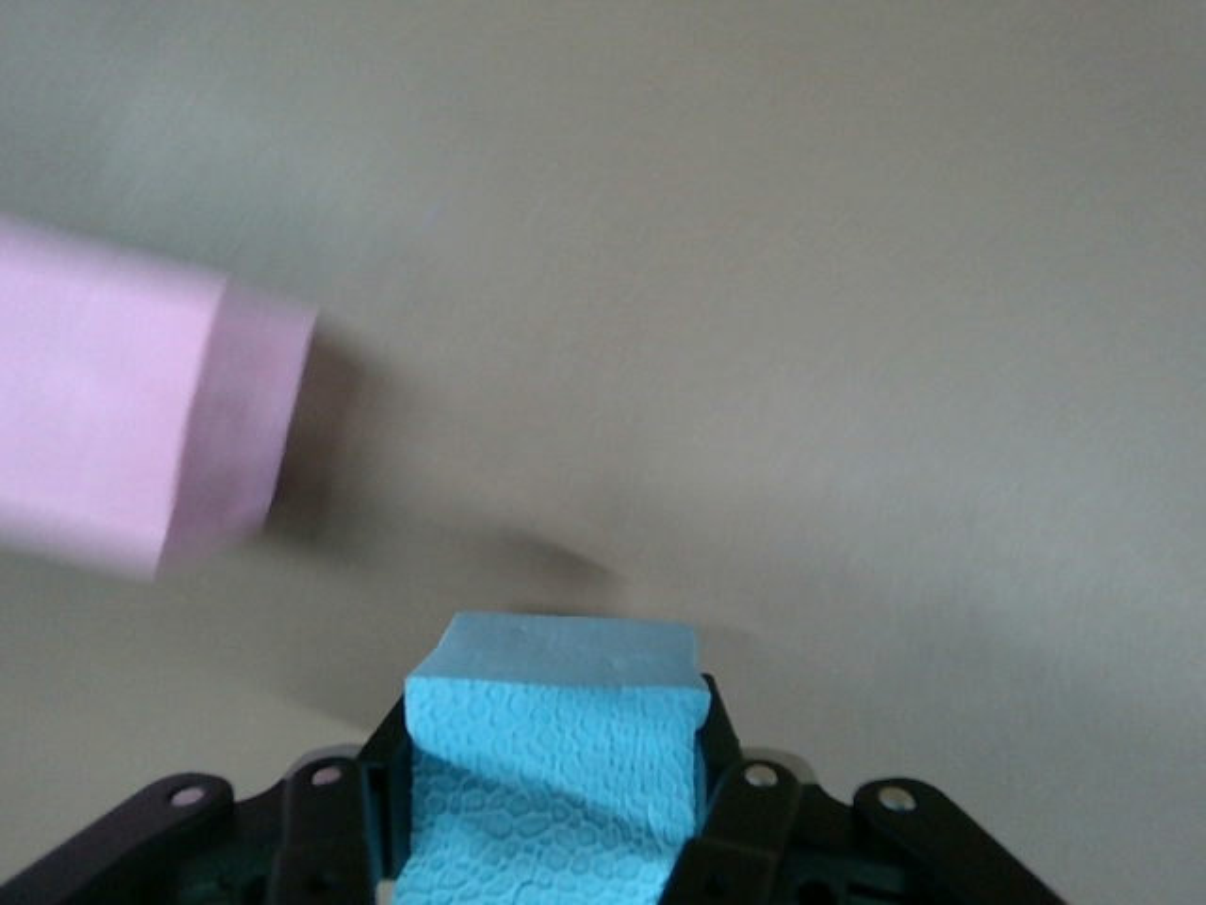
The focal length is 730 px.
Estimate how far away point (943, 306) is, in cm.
21.5
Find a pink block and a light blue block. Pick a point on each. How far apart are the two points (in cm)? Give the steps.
Pink block: pixel (132, 425), depth ≈ 15.2 cm
Light blue block: pixel (556, 745), depth ≈ 13.2 cm
Gap in the image plane ≈ 10.8 cm
Depth gap = 15.2 - 13.2 = 2.0 cm
Distance = √(gap in the image plane² + depth gap²) = √(10.8² + 2.0²) = 11.0 cm
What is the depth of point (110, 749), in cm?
21.8
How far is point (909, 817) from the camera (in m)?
0.103
